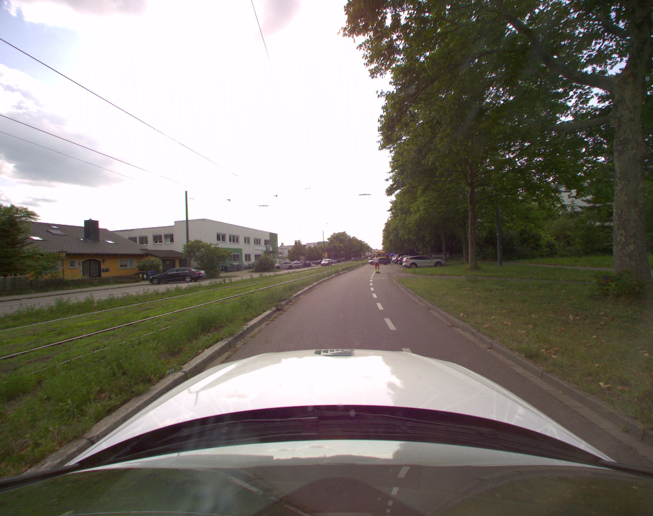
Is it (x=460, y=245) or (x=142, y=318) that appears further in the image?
(x=460, y=245)

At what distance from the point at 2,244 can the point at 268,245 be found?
157ft

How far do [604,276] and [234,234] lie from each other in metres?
51.7

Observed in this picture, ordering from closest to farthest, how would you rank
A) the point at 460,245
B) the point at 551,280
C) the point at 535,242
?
the point at 551,280, the point at 535,242, the point at 460,245

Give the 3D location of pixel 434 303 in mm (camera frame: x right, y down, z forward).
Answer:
(2980, 1327, 7023)

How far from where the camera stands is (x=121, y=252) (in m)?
30.8

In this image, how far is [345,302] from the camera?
820cm

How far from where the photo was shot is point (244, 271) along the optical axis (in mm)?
44261

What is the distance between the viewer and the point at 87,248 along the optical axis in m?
28.2

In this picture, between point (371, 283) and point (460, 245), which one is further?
point (460, 245)

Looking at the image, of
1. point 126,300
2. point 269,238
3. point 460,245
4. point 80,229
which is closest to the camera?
point 126,300

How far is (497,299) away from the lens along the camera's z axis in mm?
6849

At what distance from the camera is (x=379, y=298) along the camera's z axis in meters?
8.76

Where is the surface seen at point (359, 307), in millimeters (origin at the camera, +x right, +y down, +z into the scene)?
(858, 1520, 7354)

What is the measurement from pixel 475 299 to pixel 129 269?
39.9m

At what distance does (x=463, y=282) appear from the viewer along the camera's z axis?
35.5ft

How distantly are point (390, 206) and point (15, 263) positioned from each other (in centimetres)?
4000

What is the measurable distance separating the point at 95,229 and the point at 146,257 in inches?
248

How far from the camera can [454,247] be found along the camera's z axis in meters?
52.9

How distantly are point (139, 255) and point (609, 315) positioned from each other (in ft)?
138

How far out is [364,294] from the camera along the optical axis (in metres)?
9.68

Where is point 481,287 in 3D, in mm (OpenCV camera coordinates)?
(5629, 1139, 9173)

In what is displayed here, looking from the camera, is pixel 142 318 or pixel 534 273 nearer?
pixel 142 318
